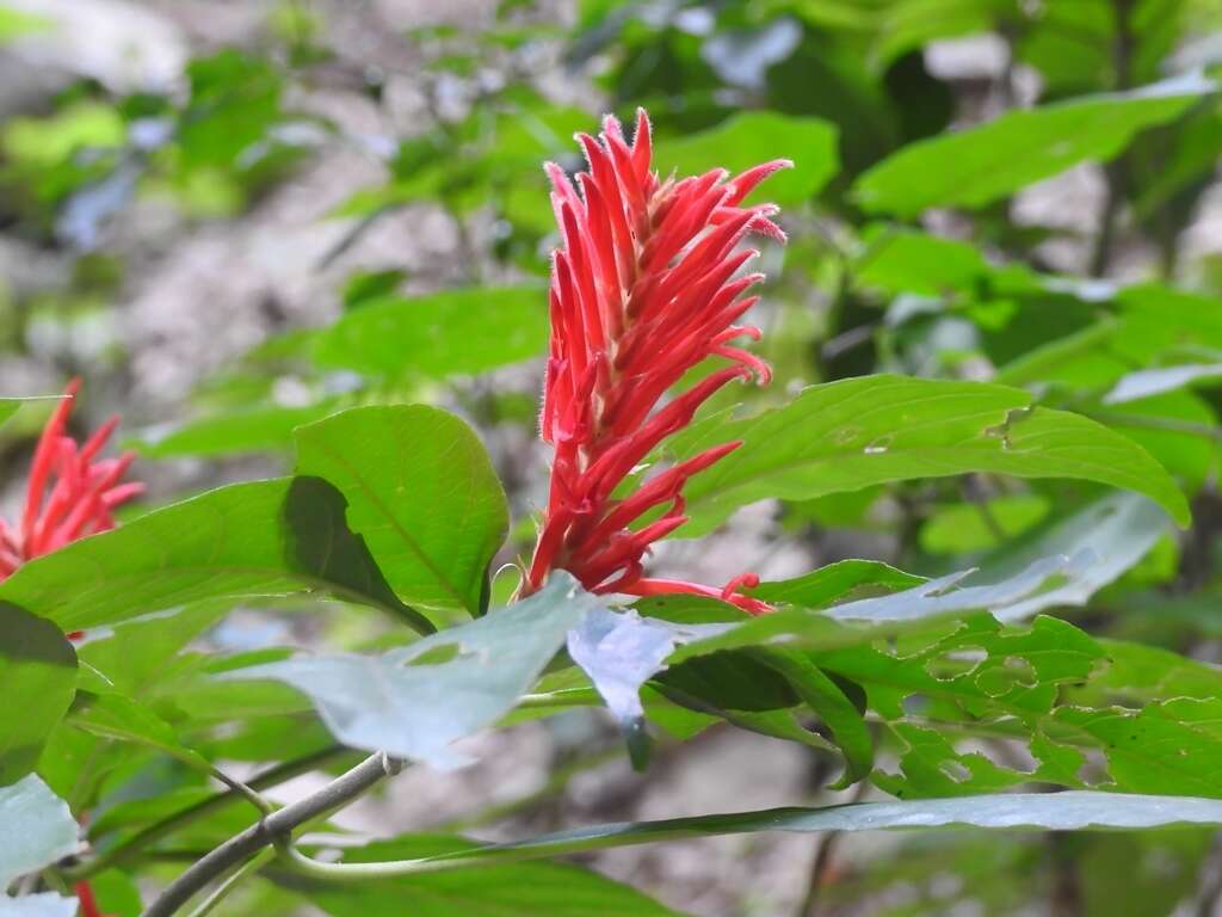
The green leaf at (907,445) has a depth from the camera of 53 centimeters.
Taking depth into account, the green leaf at (907,445) and the spot at pixel (1025,455) are 3 centimeters apart.
The z-distance from the camera to the spot at pixel (598,560) is 49 centimeters.
From the look of it, the spot at pixel (1025,455) is 53 centimeters from the camera.
The distance from the camera to the spot at pixel (290,542) is 49 centimeters.
The 3D distance between the spot at pixel (290,542) and the spot at pixel (598,560) comes to 7 centimeters.
The distance from the camera to the spot at pixel (152,580) comes out to 48 centimeters.
